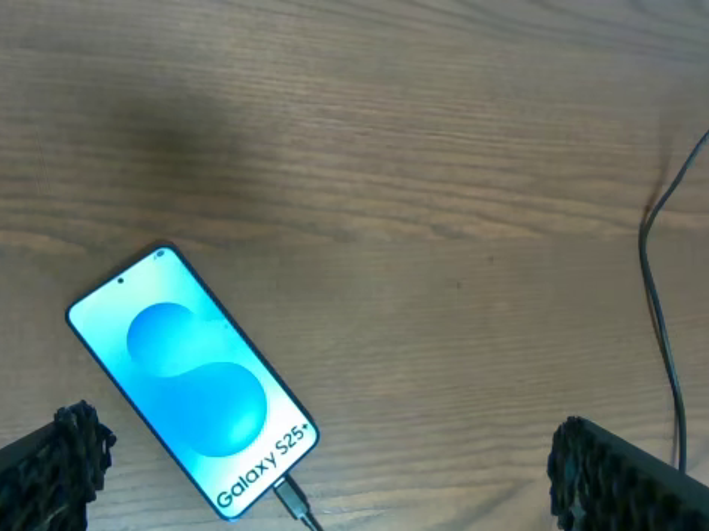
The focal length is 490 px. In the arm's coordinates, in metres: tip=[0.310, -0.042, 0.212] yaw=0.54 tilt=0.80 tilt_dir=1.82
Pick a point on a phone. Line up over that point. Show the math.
Phone: pixel (219, 408)
Going straight down, the gripper lands at: (223, 430)
Gap right in the image ≈ -0.003 m
Gap up in the image ≈ 0.014 m
Image right, in the arm's axes = (cos(yaw), sin(yaw)) = (cos(0.54), sin(0.54)) = (0.858, 0.514)
Image up, in the arm's axes = (-sin(yaw), cos(yaw)) = (-0.514, 0.858)
Move = gap right · image right + gap up · image up = -0.003 · (0.858, 0.514) + 0.014 · (-0.514, 0.858) = (-0.010, 0.010) m
New position = tip + move = (0.310, -0.042) + (-0.010, 0.010) = (0.300, -0.032) m
Distance to move = √((-0.010)² + 0.010²) = 0.014 m
Lined up before moving (within 0.02 m)? 0.014 < 0.02, so yes
